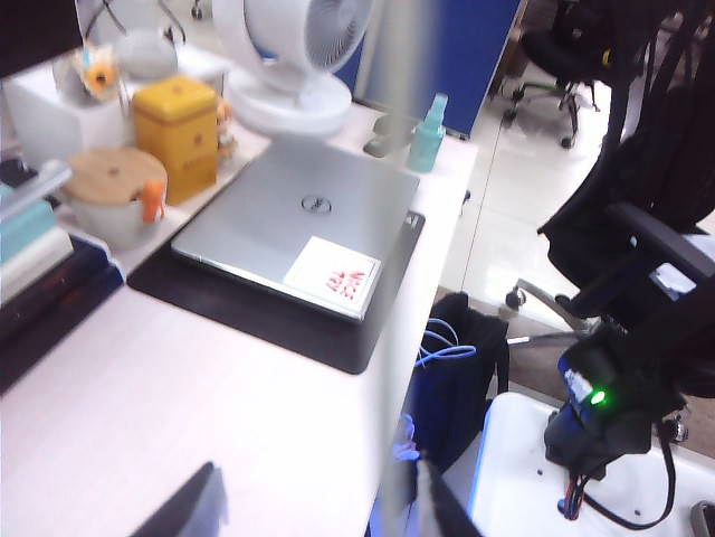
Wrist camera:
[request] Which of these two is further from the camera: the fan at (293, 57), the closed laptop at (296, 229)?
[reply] the fan
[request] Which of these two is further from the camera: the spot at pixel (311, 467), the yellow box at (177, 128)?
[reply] the yellow box at (177, 128)
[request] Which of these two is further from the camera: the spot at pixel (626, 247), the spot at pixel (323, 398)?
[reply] the spot at pixel (626, 247)
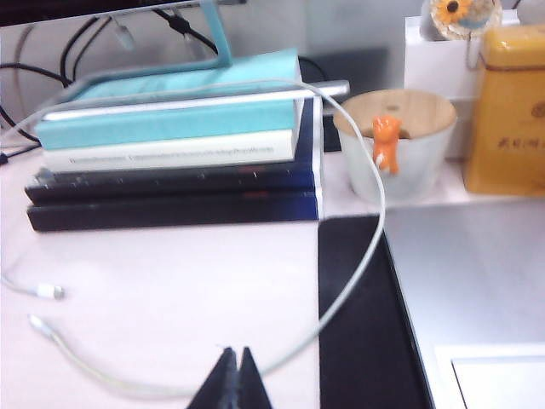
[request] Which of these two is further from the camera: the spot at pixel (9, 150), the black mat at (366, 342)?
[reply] the spot at pixel (9, 150)
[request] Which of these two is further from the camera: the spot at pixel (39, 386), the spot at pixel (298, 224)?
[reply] the spot at pixel (298, 224)
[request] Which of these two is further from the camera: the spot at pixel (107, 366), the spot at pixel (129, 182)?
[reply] the spot at pixel (129, 182)
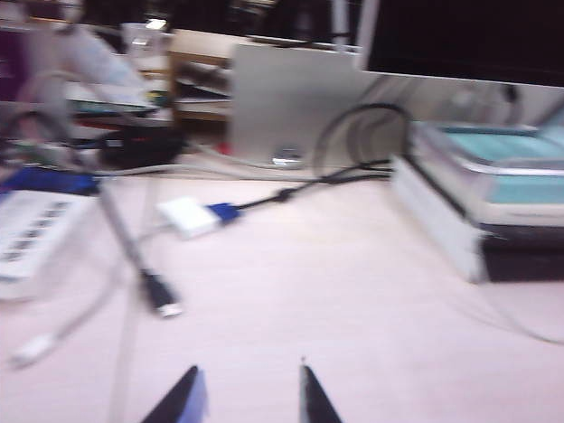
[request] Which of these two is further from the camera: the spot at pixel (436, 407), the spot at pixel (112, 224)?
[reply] the spot at pixel (112, 224)
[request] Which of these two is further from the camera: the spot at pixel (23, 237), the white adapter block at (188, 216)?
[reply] the white adapter block at (188, 216)
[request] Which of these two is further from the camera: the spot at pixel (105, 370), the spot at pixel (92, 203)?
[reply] the spot at pixel (92, 203)
